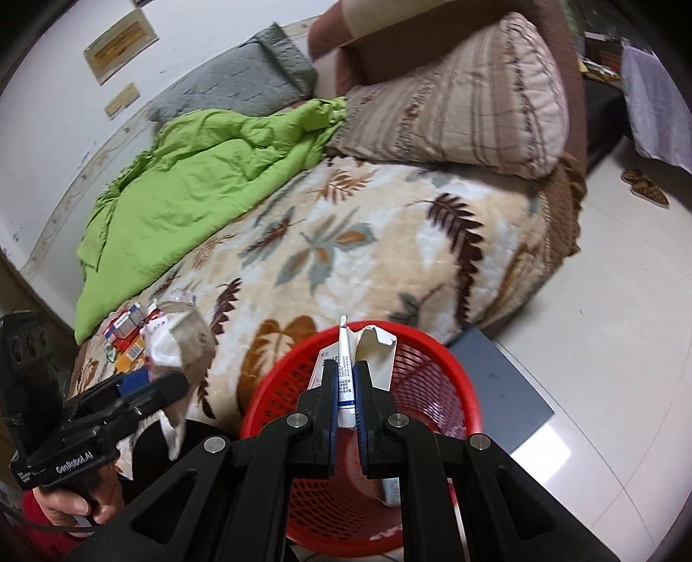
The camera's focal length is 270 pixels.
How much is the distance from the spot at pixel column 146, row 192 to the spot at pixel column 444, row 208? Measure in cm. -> 95.2 centimetres
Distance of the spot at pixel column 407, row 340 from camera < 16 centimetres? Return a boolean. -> False
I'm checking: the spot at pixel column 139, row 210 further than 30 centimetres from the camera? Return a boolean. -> True
